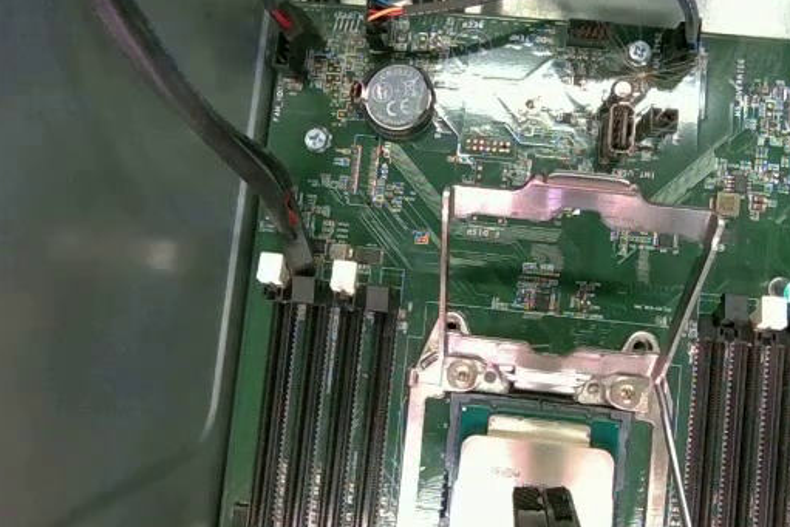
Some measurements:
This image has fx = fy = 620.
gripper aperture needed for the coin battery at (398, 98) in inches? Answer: 0.8 inches.
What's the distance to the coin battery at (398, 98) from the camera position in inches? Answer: 7.2 inches.
